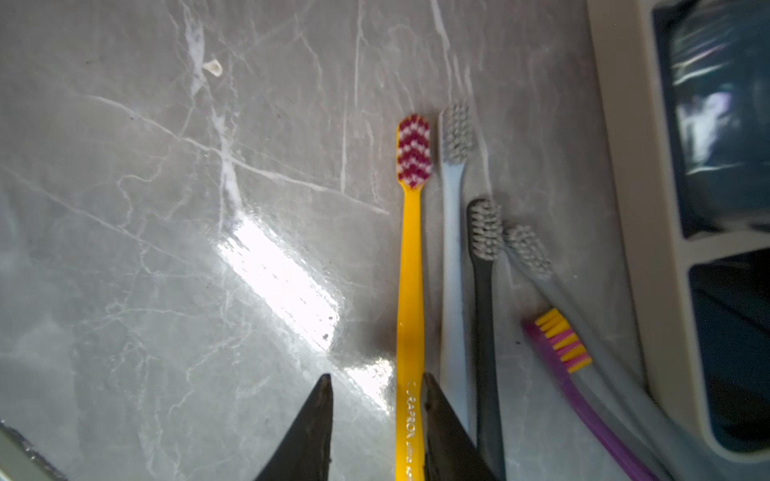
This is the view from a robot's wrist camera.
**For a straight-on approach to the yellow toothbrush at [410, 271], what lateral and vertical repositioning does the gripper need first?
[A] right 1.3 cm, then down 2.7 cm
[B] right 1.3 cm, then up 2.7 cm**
[B]

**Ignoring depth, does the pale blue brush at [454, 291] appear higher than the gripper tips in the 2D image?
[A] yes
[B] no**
[A]

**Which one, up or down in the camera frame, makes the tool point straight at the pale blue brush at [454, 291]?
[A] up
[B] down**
[A]

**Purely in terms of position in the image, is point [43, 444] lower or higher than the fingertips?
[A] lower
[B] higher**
[A]

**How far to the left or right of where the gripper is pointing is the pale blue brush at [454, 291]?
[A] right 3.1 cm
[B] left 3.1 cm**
[A]

